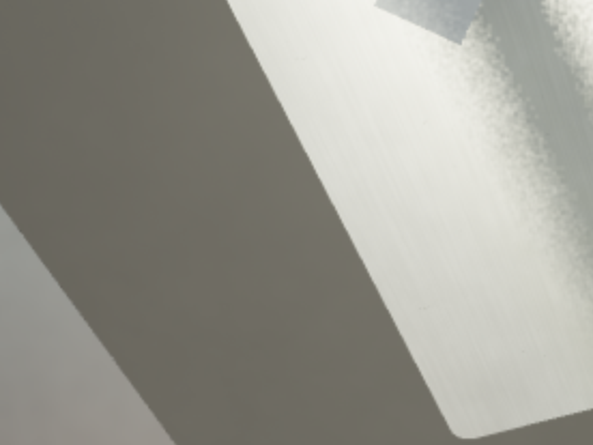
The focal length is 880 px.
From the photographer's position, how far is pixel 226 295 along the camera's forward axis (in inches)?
20.65

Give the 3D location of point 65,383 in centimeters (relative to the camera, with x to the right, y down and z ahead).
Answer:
(-40.3, 29.6, 173.4)

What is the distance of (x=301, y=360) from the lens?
0.541 m

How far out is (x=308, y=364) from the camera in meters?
0.542

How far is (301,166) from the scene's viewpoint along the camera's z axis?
471 millimetres

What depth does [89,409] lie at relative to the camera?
1.760m

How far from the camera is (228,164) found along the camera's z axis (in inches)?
18.86

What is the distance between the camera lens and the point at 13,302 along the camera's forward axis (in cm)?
164.9

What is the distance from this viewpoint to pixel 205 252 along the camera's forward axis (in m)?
0.511

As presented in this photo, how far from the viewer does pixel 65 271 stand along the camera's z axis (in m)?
0.535
